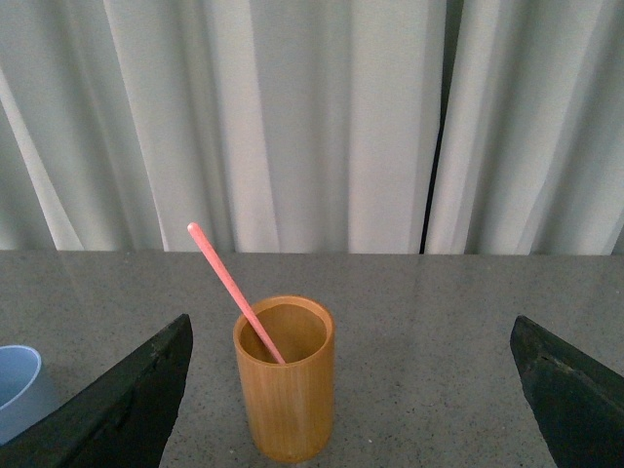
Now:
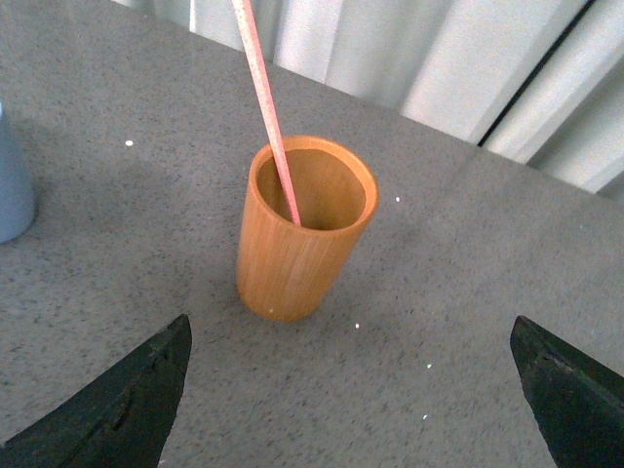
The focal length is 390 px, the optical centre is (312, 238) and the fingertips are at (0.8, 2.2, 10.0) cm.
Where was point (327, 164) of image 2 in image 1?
[291, 312]
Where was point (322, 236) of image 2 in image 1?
[300, 365]
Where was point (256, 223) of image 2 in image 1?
[249, 375]
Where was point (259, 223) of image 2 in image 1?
[251, 374]
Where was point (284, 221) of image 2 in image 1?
[269, 364]
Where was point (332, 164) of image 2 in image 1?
[295, 311]
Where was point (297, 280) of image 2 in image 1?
[300, 414]
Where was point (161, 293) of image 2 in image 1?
out of view
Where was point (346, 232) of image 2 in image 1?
[318, 354]
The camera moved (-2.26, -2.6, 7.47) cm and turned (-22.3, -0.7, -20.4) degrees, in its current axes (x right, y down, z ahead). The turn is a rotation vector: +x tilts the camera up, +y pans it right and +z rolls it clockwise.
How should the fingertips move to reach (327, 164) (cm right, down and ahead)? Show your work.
In image 1: (291, 312)
Lens distortion: small
Corrected for the turn = (291, 312) rotated by (22.3, 0.7, 20.4) degrees = (298, 150)
Disparity in x = 298 − 327 = -29 px
Pixels from centre = 298 − 312 = -14 px
Depth = (focal length × move right − pixels from centre × move ahead) / disparity = (390 × (-2.26) − (-14) × 7.47) / (-29) = (-881.4 − (-104.58)) / (-29) = -776.82 / (-29) = 26.8 cm
Right of the camera = (x − centre x) × depth / focal length = (327 − 312) × 26.8 / 390 = 1.0 cm
Down from the camera = (y − centre y) × depth / focal length = (164 − 238) × 26.8 / 390 = -5.1 cm
Offset = (right, down, depth) − fingertips = (1.0, -5.1, 26.8) − (0.8, 2.2, 10.0) = (0.2, -7.3, 16.8) cm
Is that point where the fingertips would close? no
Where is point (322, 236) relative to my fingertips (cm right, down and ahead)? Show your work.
In image 1: (300, 365)
Lens distortion: small
Corrected for the turn = (300, 365) rotated by (22.3, 0.7, 20.4) degrees = (290, 201)
Disparity in y = 201 − 236 = -35 px
Pixels from centre = 201 − 238 = -37 px
Depth = (focal length × move down − pixels from centre × move ahead) / disparity = (390 × (-2.6) − (-37) × 7.47) / (-35) = (-1014 − (-276.39)) / (-35) = -737.61 / (-35) = 21.1 cm
Right of the camera = (x − centre x) × depth / focal length = (322 − 312) × 21.1 / 390 = 0.5 cm
Down from the camera = (y − centre y) × depth / focal length = (236 − 238) × 21.1 / 390 = -0.1 cm
Offset = (right, down, depth) − fingertips = (0.5, -0.1, 21.1) − (0.8, 2.2, 10.0) = (-0.3, -2.3, 11.1) cm
Is that point where the fingertips would close? no
